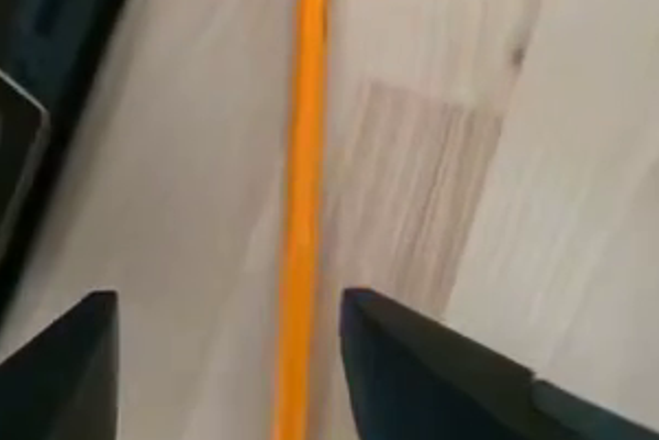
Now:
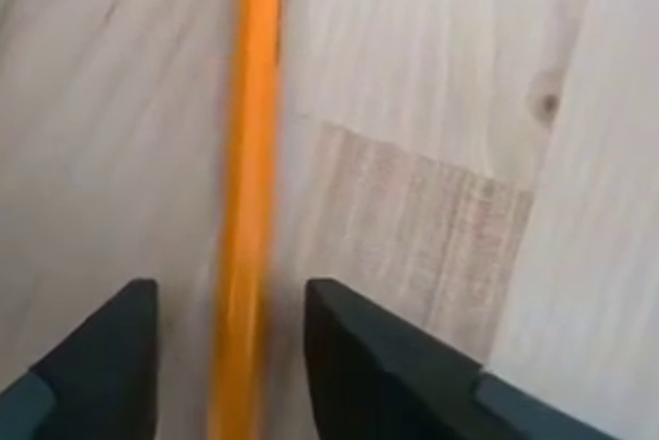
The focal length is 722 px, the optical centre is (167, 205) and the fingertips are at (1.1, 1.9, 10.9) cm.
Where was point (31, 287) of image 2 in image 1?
[167, 188]
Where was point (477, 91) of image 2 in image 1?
[466, 47]
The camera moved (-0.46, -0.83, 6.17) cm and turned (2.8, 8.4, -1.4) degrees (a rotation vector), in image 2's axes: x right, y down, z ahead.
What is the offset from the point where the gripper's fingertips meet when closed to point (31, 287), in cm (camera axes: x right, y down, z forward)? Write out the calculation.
Match in image 1: (167, 188)
Lens distortion: small
With the camera's turn undone = (167, 188) rotated by (-2.8, -8.4, 1.4) degrees = (60, 222)
Parallax in y = 222 − 287 = -65 px
Pixels from centre = 222 − 205 = 17 px
Depth = (focal length × move down − pixels from centre × move ahead) ÷ parallax = (722 × (-0.83) − 17 × 6.17) ÷ (-65) = (-599.26 − 104.89) ÷ (-65) = -704.15 ÷ (-65) = 10.8 cm
Right of the camera = (x − centre x) × depth ÷ focal length = (31 − 167) × 10.8 ÷ 722 = -2.0 cm
Down from the camera = (y − centre y) × depth ÷ focal length = (287 − 205) × 10.8 ÷ 722 = 1.2 cm
From the fingertips = (right, down, depth) − fingertips = (-2.0, 1.2, 10.8) − (1.1, 1.9, 10.9) = (-3.1, -0.7, -0.1) cm
Would closing now pinch that exact spot? maybe
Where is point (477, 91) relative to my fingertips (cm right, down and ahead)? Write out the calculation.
Match in image 1: (466, 47)
Lens distortion: small
With the camera's turn undone = (466, 47) rotated by (-2.8, -8.4, 1.4) degrees = (349, 96)
Parallax in x = 349 − 477 = -128 px
Pixels from centre = 349 − 167 = 182 px
Depth = (focal length × move right − pixels from centre × move ahead) ÷ parallax = (722 × (-0.46) − 182 × 6.17) ÷ (-128) = (-332.12 − 1122.94) ÷ (-128) = -1455.06 ÷ (-128) = 11.4 cm
Right of the camera = (x − centre x) × depth ÷ focal length = (477 − 167) × 11.4 ÷ 722 = 4.9 cm
Down from the camera = (y − centre y) × depth ÷ focal length = (91 − 205) × 11.4 ÷ 722 = -1.8 cm
From the fingertips = (right, down, depth) − fingertips = (4.9, -1.8, 11.4) − (1.1, 1.9, 10.9) = (3.8, -3.7, 0.5) cm
Would closing now pinch that exact spot? no
